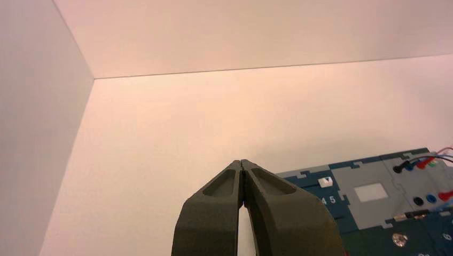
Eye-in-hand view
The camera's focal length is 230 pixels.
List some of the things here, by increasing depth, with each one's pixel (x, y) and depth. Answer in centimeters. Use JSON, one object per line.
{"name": "gray electronic task board", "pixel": [377, 209], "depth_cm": 35.5}
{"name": "black probe plug", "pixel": [398, 169], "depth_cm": 39.0}

